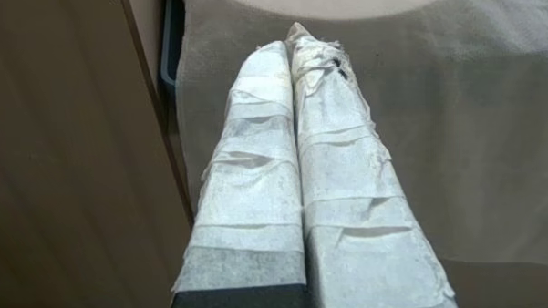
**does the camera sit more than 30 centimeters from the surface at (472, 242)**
yep

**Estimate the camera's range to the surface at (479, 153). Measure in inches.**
16.6 inches

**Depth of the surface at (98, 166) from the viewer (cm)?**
46.8 centimeters

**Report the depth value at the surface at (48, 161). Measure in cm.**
46.1 centimeters

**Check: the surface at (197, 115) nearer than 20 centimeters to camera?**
nope

